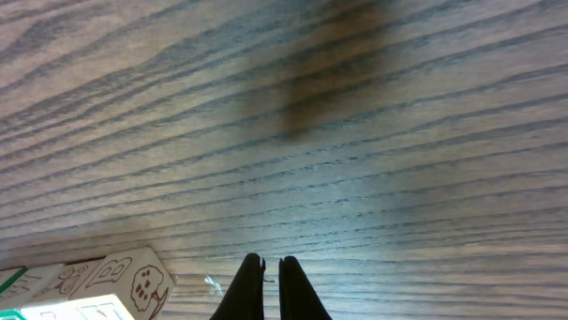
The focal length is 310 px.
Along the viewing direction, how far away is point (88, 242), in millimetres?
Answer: The camera is 161 millimetres from point (88, 242).
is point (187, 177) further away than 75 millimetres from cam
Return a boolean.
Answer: true
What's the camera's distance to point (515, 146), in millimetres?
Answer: It's about 108 millimetres away.
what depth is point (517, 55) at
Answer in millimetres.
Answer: Depth: 96 millimetres.
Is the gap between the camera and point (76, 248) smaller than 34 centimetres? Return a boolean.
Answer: true
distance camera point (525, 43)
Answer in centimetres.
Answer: Depth: 9.4 centimetres.
